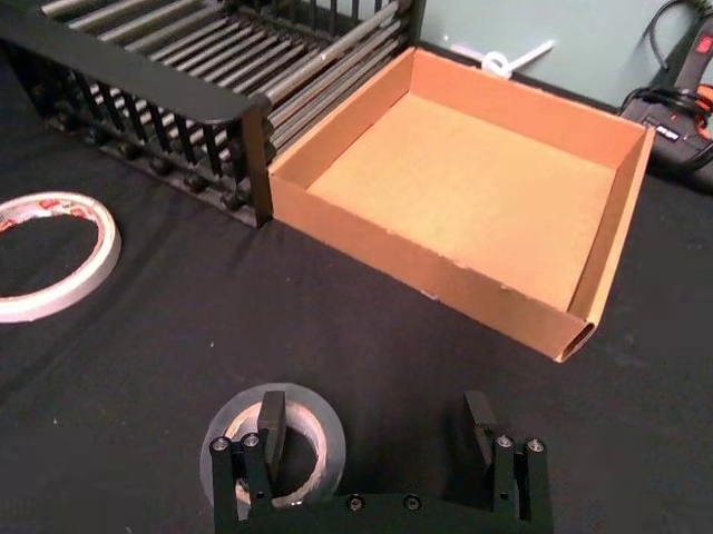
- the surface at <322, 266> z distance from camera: 267mm
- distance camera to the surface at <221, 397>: 213mm
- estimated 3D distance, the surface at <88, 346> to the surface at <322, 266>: 132mm
